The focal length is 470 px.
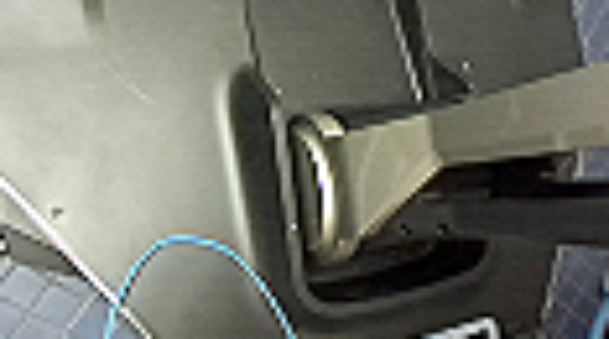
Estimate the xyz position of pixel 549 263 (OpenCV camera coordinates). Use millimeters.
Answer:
(262, 101, 507)

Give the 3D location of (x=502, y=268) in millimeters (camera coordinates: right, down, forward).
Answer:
(203, 102, 483)

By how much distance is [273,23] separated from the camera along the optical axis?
47.7cm

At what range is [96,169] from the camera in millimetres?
360

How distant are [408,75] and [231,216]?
254mm

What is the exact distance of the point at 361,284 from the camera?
1.432 ft

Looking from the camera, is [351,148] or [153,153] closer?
[351,148]

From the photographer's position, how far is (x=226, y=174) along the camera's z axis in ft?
1.293

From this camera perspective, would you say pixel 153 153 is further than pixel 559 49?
No

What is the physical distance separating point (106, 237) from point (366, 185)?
0.205 metres

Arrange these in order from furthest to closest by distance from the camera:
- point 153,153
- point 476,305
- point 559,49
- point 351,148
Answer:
1. point 559,49
2. point 476,305
3. point 153,153
4. point 351,148

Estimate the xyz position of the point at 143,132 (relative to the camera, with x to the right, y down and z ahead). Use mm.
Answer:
(-132, -30, 378)

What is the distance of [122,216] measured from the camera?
1.184ft

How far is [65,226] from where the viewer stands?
34.4cm

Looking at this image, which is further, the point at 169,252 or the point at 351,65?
the point at 351,65

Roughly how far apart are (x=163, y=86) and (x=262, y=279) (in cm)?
18.2

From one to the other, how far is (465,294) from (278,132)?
25.4cm

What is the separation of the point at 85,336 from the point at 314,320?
399 millimetres

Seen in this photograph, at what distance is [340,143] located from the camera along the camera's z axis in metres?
0.324

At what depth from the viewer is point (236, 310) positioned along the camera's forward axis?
381 mm

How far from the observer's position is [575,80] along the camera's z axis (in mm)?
189

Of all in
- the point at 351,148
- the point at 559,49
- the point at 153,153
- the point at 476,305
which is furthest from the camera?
the point at 559,49

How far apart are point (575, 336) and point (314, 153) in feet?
2.815
